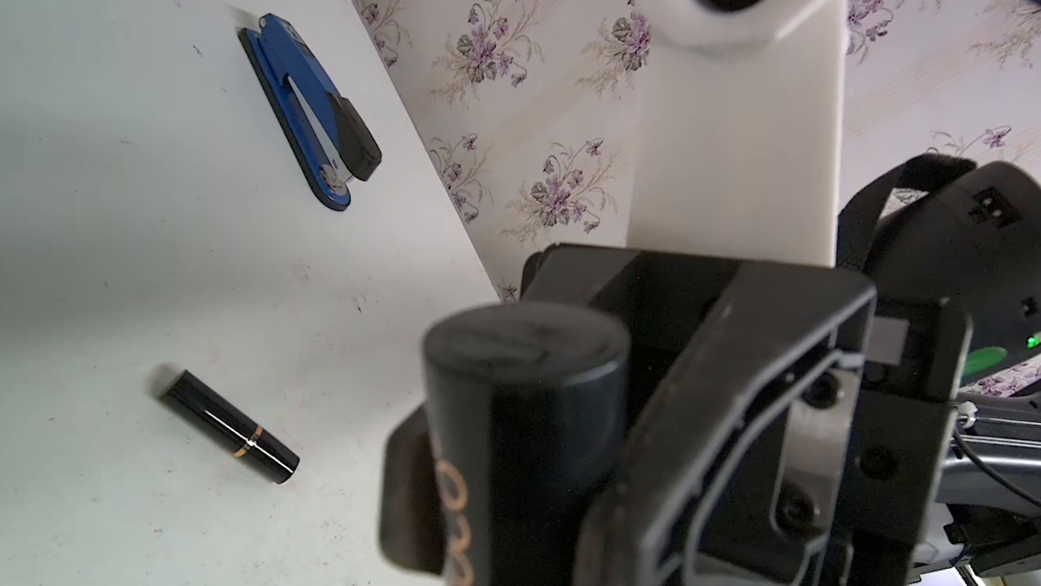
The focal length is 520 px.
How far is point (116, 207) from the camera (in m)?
0.295
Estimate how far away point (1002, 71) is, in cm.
56.1
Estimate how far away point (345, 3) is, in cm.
62.8
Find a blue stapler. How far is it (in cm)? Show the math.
Pixel: (330, 139)
Endpoints: (281, 125), (339, 93)
Size in the image = √((339 - 281)² + (125 - 93)²) = 66 px
Physical size ≈ 5.7 cm
Depth = focal length × physical size / size in the image = 520 × 5.7 / 66 = 44.9 cm
